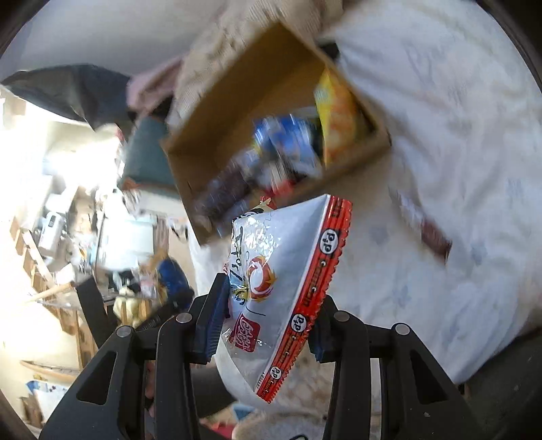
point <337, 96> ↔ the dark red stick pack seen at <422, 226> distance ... 14.2 cm.
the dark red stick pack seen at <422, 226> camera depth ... 14.0 cm.
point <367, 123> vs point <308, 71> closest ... Point <367, 123>.
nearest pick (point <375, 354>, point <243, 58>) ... Point <375, 354>.
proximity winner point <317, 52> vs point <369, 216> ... Point <317, 52>.
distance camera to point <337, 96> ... 16.2 cm.
